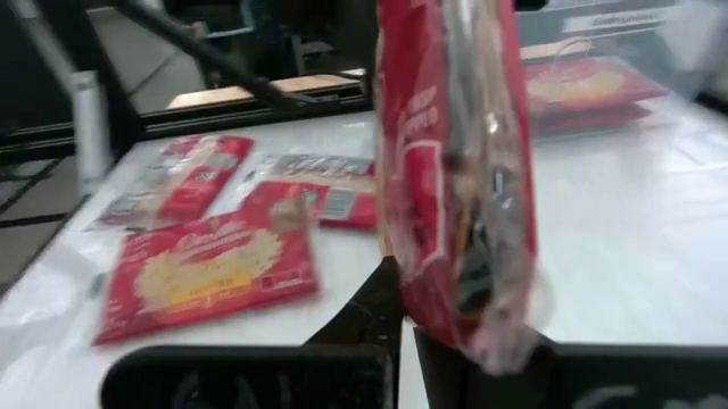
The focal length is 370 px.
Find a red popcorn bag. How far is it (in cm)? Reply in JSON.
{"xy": [206, 268], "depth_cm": 27.8}
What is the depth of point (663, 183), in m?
0.320
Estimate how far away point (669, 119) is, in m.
0.398
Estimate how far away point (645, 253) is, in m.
0.264
